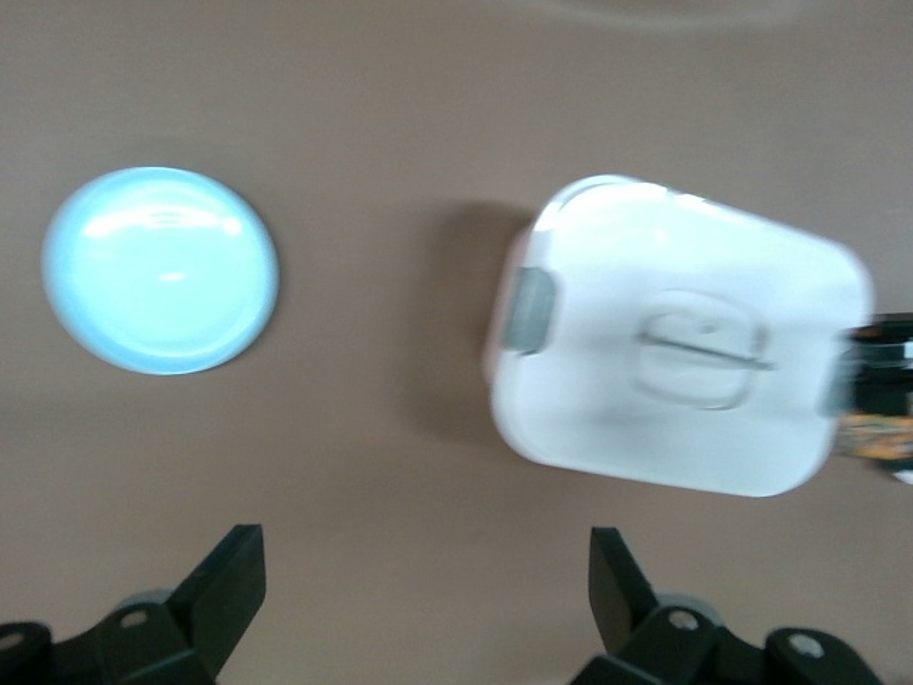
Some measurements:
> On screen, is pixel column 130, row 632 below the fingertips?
yes
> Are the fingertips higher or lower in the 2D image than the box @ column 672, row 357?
lower
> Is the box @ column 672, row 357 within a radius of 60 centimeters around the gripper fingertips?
yes
